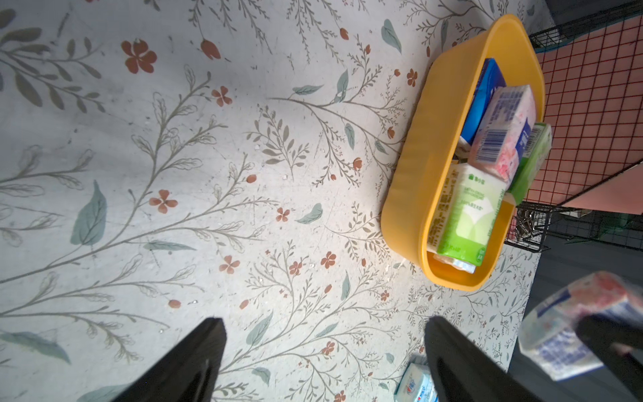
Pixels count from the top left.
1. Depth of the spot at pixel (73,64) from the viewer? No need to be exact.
5 in
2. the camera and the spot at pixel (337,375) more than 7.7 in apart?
Yes
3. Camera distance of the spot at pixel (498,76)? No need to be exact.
8 in
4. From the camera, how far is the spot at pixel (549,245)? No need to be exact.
24 in
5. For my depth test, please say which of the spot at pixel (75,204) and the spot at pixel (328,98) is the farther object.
The spot at pixel (328,98)
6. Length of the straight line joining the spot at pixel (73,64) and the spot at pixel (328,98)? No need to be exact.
6 in
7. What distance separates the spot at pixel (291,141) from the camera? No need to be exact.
7 in
